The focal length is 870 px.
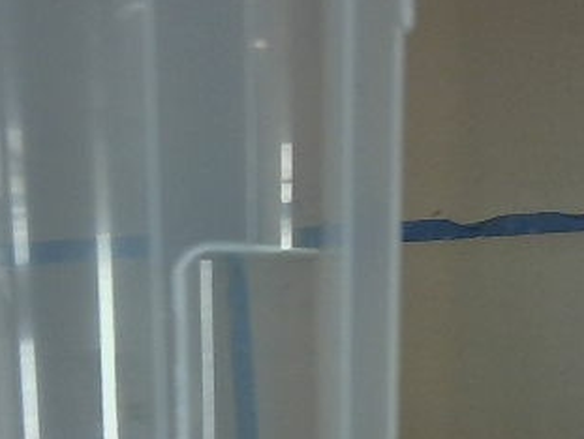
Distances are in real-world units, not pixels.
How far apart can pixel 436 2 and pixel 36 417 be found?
10.33 inches

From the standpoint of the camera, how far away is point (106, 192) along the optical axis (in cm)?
39.3

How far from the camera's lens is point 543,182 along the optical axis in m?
0.41

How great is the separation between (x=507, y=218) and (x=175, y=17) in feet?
0.58

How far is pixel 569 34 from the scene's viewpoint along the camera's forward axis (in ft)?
1.32

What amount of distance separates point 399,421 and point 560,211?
128mm

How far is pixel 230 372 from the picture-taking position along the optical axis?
40.4 cm

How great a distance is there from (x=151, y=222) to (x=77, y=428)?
10.2 centimetres

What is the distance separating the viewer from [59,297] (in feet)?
1.29

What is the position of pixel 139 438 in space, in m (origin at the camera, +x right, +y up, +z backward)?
(-0.071, -0.102, -0.403)

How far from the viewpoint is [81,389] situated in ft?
1.31

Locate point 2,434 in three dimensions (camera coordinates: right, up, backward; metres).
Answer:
(-0.133, -0.099, -0.398)

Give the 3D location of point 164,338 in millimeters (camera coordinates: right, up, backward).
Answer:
(-59, -55, -400)

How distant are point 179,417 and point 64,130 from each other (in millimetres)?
140

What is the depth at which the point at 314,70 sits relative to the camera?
1.297 ft

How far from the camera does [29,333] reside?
1.296 feet

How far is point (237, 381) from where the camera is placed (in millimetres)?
405

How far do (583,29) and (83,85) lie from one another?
22.8 centimetres
